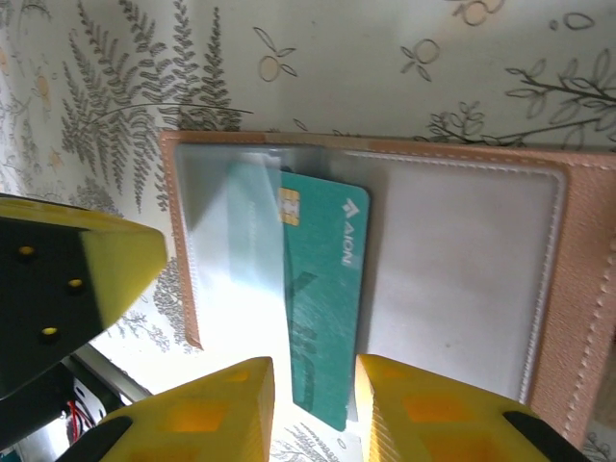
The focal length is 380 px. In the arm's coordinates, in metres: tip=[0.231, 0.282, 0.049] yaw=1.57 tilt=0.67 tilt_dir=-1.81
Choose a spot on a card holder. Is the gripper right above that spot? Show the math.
Card holder: pixel (573, 290)
Going straight down, the gripper lands at: (380, 316)
Offset right in the picture ≈ 0.048 m
Offset up in the picture ≈ 0.021 m
Picture right, in the arm's axes = (cos(yaw), sin(yaw)) = (cos(1.57), sin(1.57)) = (0.001, 1.000)
Picture up, in the arm's axes = (-sin(yaw), cos(yaw)) = (-1.000, 0.001)
Move = offset right · picture right + offset up · picture up = 0.048 · (0.001, 1.000) + 0.021 · (-1.000, 0.001) = (-0.021, 0.048) m
Target = tip + move = (0.231, 0.282) + (-0.021, 0.048) = (0.210, 0.330) m
Length of the move = √((-0.021)² + 0.048²) = 0.052 m
Lined up (within 0.02 m)? 0.052 ≥ 0.02, so no
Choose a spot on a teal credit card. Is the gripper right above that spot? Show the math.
Teal credit card: pixel (323, 290)
Going straight down, the gripper lands at: (380, 316)
Offset right in the picture ≈ -0.018 m
Offset up in the picture ≈ 0.006 m
Picture right, in the arm's axes = (cos(yaw), sin(yaw)) = (cos(1.57), sin(1.57)) = (0.001, 1.000)
Picture up, in the arm's axes = (-sin(yaw), cos(yaw)) = (-1.000, 0.001)
Move = offset right · picture right + offset up · picture up = -0.018 · (0.001, 1.000) + 0.006 · (-1.000, 0.001) = (-0.006, -0.018) m
Target = tip + move = (0.231, 0.282) + (-0.006, -0.018) = (0.225, 0.264) m
Length of the move = √((-0.006)² + (-0.018)²) = 0.019 m
Lined up (within 0.02 m)? 0.019 < 0.02, so yes
